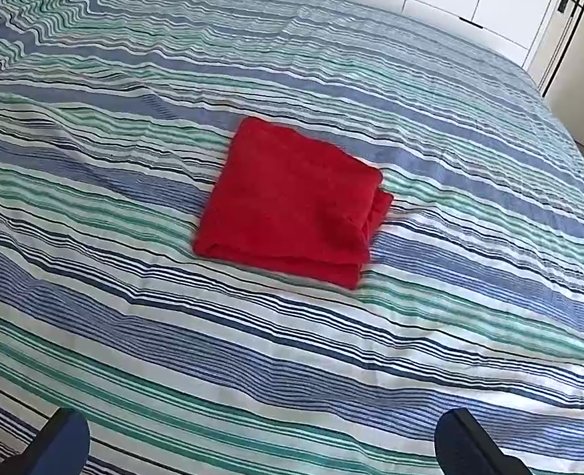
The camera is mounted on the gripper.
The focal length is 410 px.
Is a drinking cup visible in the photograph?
No
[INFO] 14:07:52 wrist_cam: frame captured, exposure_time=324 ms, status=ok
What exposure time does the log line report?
324 ms
What is the depth value of the cloth located at <294, 205>?
18 in
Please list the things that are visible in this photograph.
Folded red cloth, striped bedspread, white furniture, dark gripper tips
In this image, which is closer: point <492, 182> or point <120, 162>?
point <120, 162>
Report the depth value at point <245, 456>.
11 in
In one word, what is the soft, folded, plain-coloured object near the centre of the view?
Cloth
